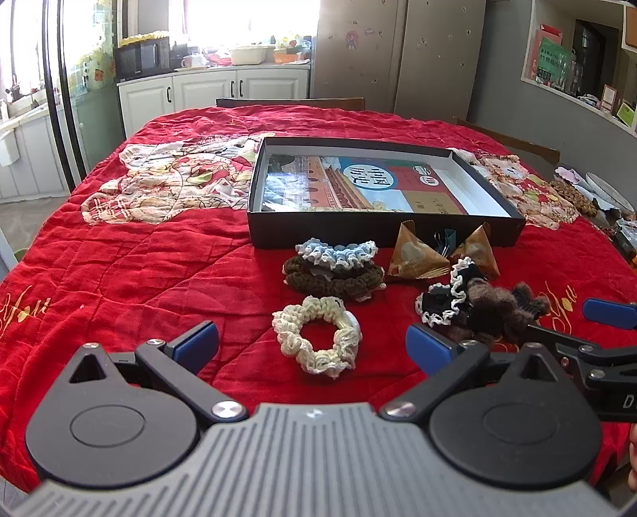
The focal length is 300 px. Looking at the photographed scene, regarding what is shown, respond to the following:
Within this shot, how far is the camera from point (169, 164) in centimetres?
42.4

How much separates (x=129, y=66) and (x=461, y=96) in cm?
216.7

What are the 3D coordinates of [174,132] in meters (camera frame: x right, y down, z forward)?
(-0.300, -0.256, 0.543)

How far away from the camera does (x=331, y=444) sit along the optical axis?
0.161 feet

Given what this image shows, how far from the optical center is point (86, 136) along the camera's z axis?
1463 millimetres

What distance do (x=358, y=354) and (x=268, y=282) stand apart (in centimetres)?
9.7

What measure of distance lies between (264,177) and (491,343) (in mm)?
324

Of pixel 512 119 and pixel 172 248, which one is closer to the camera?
pixel 172 248

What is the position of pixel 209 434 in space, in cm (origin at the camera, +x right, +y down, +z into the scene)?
(-2.2, 3.7, 5.0)

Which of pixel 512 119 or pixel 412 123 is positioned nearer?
pixel 412 123

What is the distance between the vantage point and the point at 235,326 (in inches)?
8.35

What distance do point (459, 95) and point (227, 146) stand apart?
148.6 cm

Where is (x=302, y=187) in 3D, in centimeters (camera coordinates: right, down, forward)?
(-1.7, -8.2, 36.5)

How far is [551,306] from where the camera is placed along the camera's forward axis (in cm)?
23.9

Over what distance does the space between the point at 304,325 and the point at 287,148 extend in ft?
1.00

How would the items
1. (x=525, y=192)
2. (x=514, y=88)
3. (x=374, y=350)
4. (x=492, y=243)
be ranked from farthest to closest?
(x=514, y=88) > (x=525, y=192) > (x=492, y=243) > (x=374, y=350)

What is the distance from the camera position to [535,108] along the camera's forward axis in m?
0.96

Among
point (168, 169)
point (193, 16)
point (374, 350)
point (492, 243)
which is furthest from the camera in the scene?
point (193, 16)

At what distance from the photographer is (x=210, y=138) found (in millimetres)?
511

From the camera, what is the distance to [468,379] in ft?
0.24

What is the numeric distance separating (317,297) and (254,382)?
8.7cm

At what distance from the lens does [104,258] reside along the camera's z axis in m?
0.25

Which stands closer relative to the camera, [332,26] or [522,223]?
[522,223]
